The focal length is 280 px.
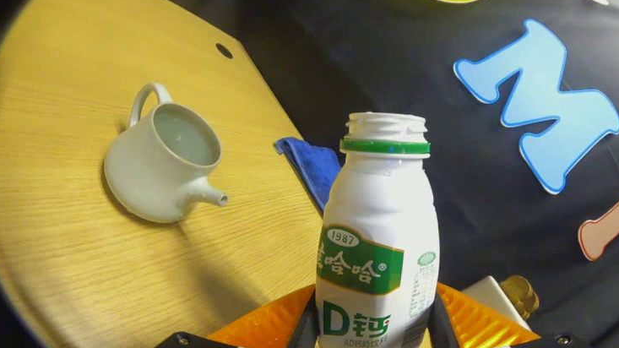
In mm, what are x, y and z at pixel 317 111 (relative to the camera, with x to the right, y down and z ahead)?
(11, -132, 498)

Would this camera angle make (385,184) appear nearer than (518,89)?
Yes

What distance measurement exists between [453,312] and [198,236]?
0.17m

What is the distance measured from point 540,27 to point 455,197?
0.43 meters

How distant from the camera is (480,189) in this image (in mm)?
378

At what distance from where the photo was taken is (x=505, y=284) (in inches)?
12.37

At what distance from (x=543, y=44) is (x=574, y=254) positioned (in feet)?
1.59

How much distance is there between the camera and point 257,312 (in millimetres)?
110

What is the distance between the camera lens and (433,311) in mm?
101

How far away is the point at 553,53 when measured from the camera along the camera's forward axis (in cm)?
29.4

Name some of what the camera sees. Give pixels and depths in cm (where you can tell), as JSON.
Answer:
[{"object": "capless water bottle", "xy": [377, 267]}, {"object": "open teapot", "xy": [161, 165], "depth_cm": 12.0}, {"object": "table", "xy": [83, 284]}]

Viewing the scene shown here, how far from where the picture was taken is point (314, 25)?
480 mm

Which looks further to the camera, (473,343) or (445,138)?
(445,138)

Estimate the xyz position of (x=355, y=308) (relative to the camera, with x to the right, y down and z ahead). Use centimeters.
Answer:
(1.6, 6.2, 9.5)

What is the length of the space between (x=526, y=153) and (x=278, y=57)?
0.52 m

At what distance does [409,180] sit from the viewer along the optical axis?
0.301 feet

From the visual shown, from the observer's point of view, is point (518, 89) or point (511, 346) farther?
point (518, 89)

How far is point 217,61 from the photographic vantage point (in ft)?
1.45
